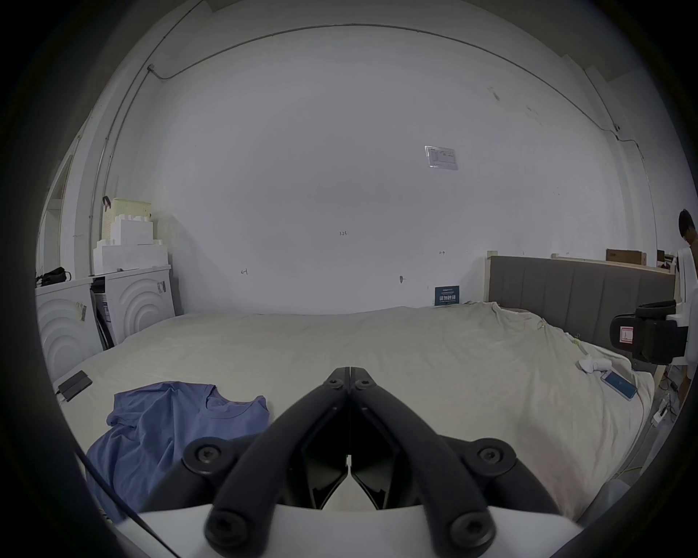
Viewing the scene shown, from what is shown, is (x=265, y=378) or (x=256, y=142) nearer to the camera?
(x=265, y=378)

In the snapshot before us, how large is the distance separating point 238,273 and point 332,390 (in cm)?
133.4

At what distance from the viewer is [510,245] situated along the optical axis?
117.8 cm

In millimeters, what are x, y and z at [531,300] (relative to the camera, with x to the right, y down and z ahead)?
(858, 101, 722)

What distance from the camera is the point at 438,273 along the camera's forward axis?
120.8cm

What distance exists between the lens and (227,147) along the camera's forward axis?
109.3 centimetres

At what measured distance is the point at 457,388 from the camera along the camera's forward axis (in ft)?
1.386

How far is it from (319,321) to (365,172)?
899 millimetres

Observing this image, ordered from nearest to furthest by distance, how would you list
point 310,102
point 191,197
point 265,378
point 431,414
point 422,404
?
point 431,414 → point 422,404 → point 265,378 → point 310,102 → point 191,197

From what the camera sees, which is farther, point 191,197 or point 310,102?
point 191,197

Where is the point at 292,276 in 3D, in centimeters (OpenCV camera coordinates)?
(-34.6, -2.1, 121.0)

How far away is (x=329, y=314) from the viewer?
1234mm

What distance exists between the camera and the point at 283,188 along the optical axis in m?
1.144

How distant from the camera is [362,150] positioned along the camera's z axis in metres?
1.114

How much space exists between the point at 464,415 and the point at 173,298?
5.993 ft

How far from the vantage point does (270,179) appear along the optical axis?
3.722ft

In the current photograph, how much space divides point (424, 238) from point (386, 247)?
24.8 cm

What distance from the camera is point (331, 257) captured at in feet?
3.928

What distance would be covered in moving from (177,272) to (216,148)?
96.8 cm

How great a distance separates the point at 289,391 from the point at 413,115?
163.7 centimetres

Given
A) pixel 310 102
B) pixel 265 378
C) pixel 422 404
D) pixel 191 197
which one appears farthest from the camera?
pixel 191 197

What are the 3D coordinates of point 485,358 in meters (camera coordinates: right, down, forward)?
(0.426, 0.245, 0.524)
